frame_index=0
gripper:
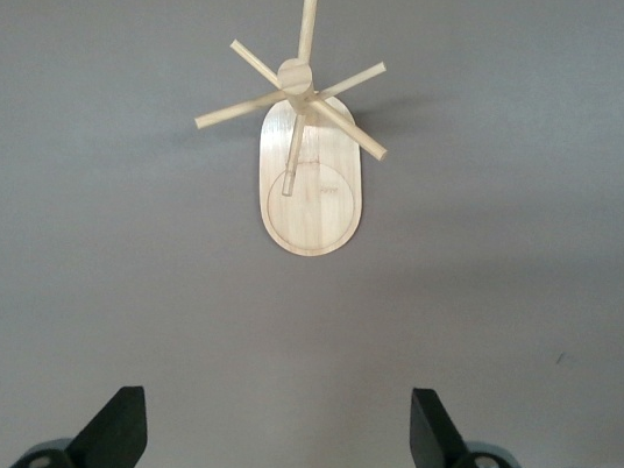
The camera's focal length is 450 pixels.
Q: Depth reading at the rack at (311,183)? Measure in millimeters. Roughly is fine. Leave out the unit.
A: 610
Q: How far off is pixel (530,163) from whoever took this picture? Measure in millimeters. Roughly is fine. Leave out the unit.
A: 609
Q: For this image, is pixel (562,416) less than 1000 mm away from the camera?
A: Yes.
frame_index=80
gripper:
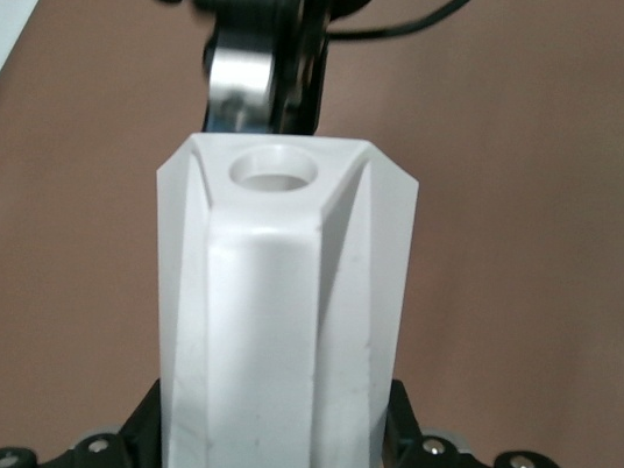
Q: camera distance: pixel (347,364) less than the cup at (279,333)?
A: No.
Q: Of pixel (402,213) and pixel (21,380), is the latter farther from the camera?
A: Yes.
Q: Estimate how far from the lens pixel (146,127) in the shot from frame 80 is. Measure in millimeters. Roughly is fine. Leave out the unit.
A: 606
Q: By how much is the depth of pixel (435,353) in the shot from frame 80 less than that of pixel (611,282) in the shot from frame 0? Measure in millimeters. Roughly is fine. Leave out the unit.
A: 84
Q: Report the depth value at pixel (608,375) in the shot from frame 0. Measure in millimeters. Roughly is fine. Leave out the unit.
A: 653
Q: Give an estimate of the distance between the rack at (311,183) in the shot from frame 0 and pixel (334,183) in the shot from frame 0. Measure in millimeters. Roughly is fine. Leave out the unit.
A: 31
